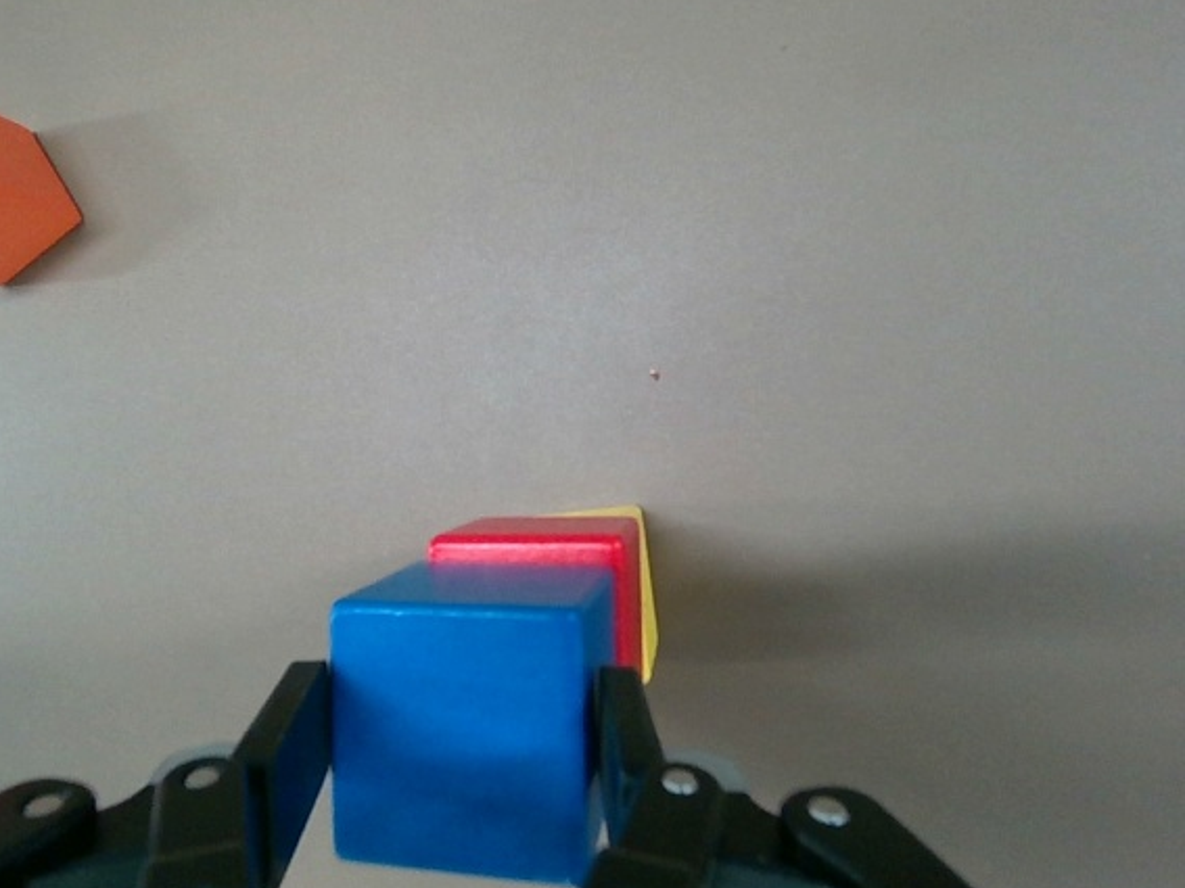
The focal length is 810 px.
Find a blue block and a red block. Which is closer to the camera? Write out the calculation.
Blue block: pixel (462, 663), depth ~ 14.1 cm
Red block: pixel (584, 542), depth ~ 18.8 cm
Compare the depths: 14.1 < 18.8
Closer: blue block
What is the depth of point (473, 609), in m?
0.143
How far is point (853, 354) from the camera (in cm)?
27.3
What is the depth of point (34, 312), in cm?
34.1
